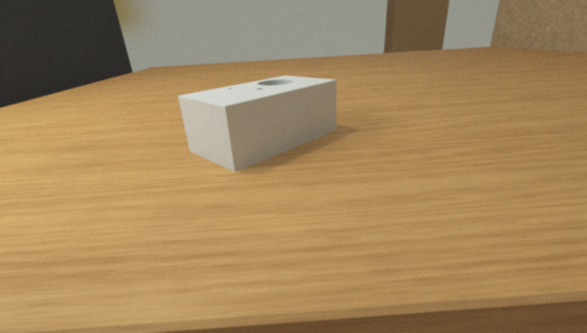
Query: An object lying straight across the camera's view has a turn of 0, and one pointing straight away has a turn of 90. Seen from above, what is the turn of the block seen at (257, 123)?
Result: 45°
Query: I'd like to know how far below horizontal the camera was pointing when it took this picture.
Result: 24°
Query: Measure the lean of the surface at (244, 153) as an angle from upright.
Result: 0°
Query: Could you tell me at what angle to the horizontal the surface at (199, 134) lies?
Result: 90°
